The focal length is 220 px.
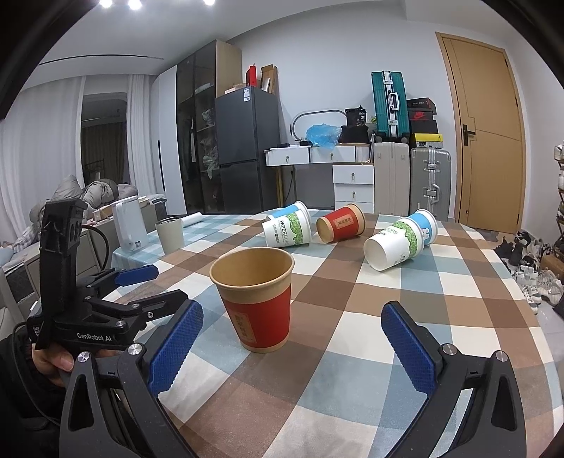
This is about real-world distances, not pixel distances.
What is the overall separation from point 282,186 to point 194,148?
1.923m

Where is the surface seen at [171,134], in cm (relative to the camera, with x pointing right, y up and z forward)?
(-235.6, 213.6, 335.7)

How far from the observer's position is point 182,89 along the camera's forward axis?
291.5cm

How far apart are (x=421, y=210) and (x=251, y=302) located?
396 millimetres

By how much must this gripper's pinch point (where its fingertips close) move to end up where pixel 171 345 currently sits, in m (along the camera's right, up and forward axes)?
(-0.050, -0.005, -0.058)

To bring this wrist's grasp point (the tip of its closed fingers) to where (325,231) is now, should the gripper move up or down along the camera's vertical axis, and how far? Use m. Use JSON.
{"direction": "up", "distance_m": 0.061}

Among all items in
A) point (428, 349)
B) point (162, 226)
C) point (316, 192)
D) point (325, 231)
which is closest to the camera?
point (428, 349)

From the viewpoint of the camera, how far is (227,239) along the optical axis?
21.57 inches

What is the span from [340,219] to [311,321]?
260 mm

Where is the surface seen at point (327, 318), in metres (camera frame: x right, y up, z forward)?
(0.042, -0.088, 0.239)

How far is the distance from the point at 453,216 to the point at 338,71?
2365 millimetres

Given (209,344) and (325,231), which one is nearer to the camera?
(209,344)

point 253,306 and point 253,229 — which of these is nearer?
point 253,306

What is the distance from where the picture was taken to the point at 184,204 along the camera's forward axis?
3.705m

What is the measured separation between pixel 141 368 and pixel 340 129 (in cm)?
233.9

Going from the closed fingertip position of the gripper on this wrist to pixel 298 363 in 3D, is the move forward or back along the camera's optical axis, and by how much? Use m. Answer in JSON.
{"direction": "forward", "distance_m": 0.051}

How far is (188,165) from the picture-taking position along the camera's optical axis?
3534mm

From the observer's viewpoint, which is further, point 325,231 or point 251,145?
point 251,145

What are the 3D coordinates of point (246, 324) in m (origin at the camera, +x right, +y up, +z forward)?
(-0.039, -0.070, 0.175)

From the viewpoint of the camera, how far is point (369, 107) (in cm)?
208.0

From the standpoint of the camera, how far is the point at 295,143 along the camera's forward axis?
8.791 ft

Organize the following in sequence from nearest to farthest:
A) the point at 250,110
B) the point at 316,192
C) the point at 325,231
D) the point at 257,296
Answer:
1. the point at 257,296
2. the point at 325,231
3. the point at 250,110
4. the point at 316,192

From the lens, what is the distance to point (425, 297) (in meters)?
0.250

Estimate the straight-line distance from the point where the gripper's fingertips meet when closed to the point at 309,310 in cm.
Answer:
13.8

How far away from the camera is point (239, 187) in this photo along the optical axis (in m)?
2.738

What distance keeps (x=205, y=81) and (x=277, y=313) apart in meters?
3.954

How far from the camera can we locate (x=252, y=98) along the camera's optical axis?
2167 mm
